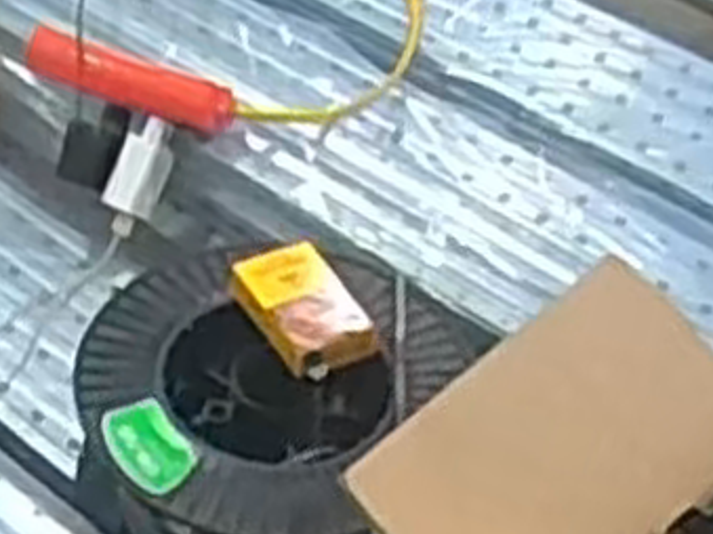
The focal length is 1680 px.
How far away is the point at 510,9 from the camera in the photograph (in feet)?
4.833

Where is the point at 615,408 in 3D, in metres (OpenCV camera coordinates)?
(0.140, 0.077, 0.933)

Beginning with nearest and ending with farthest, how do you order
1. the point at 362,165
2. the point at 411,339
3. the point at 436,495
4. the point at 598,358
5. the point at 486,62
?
the point at 436,495, the point at 598,358, the point at 411,339, the point at 362,165, the point at 486,62

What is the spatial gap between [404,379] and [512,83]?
0.479 m

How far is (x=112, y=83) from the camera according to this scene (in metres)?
1.224

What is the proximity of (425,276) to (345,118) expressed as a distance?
184 mm

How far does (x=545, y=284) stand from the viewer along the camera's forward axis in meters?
1.144

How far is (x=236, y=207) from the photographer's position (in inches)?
48.03

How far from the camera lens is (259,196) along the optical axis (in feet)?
3.947

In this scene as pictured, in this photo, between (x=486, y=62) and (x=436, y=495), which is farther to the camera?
(x=486, y=62)

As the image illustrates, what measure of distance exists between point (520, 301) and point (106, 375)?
0.289 meters

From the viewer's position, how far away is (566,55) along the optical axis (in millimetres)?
1435

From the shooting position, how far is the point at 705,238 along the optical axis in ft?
4.250

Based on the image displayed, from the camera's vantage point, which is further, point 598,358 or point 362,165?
point 362,165

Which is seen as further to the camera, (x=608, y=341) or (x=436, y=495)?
(x=608, y=341)

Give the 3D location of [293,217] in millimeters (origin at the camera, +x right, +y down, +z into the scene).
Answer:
(-45, -35, 1196)

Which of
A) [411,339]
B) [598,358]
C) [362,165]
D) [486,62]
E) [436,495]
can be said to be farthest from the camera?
[486,62]

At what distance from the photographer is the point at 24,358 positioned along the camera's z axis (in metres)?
1.138

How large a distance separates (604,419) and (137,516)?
0.281m

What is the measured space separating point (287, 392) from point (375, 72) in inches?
17.86

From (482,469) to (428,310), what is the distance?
21.7cm

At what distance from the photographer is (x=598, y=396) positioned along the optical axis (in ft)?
3.059

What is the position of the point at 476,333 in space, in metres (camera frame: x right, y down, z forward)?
(0.075, 0.042, 1.075)
